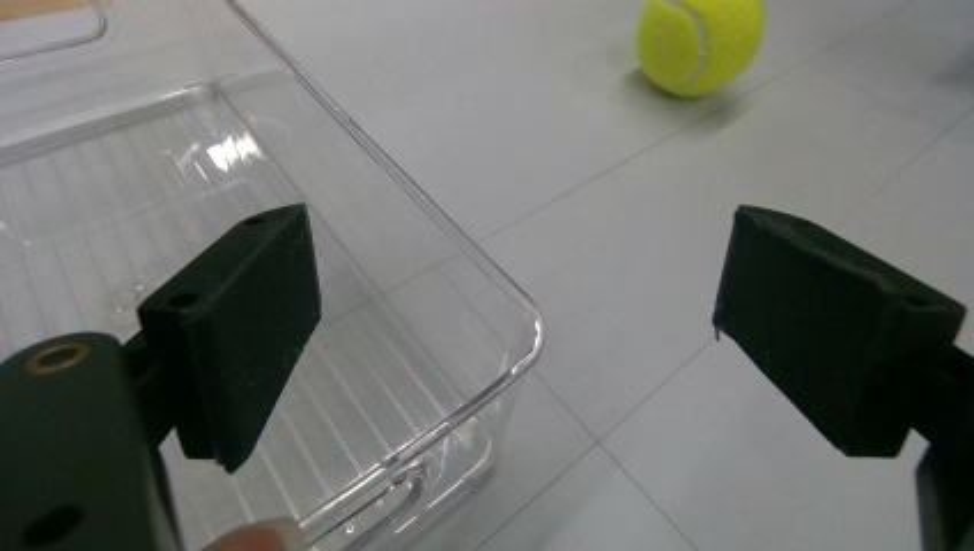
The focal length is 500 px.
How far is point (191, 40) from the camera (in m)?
0.30
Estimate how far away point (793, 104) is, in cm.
30.1
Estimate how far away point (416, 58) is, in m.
0.30
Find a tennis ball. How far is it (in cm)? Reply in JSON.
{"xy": [699, 35], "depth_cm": 25.2}
